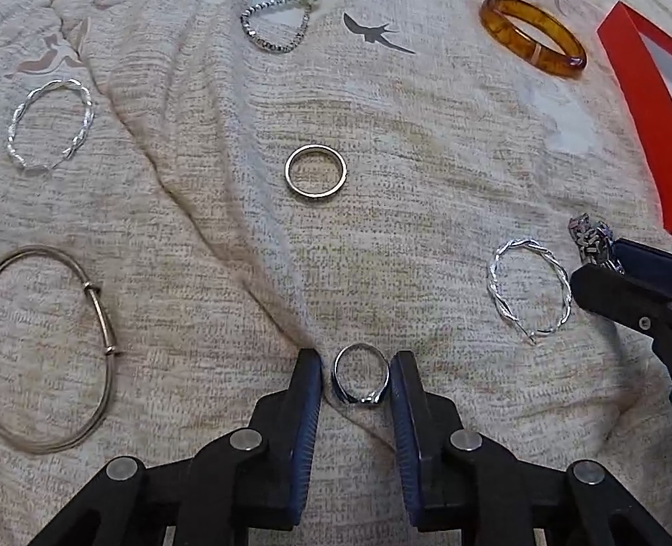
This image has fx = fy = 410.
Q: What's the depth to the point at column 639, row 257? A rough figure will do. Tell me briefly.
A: It's 0.14 metres away.
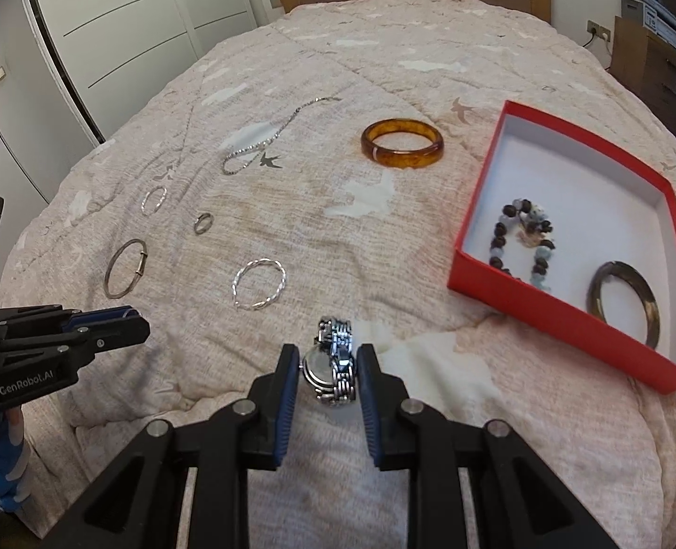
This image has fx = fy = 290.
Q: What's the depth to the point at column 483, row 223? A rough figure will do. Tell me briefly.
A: It's 0.18 metres away.
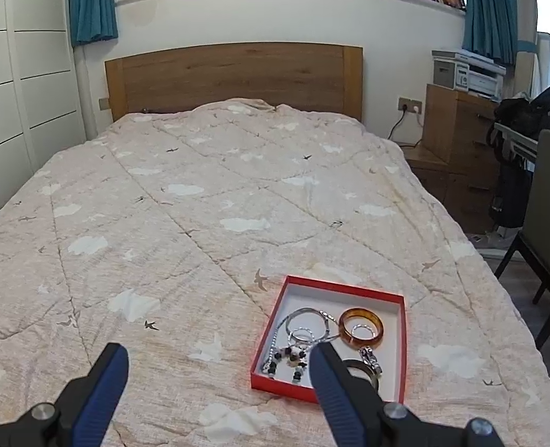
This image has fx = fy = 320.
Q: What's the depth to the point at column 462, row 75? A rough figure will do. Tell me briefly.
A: It's 1.49 metres away.
